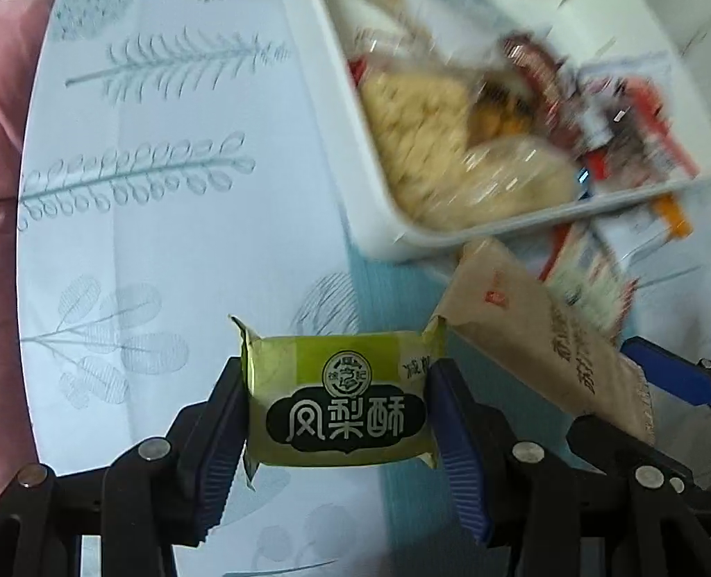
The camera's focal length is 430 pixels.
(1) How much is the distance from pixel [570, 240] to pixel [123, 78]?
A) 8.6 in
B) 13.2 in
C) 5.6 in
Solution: B
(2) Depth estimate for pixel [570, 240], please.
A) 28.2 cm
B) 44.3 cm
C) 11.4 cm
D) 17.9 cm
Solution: A
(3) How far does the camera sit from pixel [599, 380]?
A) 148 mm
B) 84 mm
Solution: A
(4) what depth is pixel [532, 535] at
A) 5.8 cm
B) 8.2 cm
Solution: A
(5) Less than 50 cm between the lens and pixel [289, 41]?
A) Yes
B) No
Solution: A
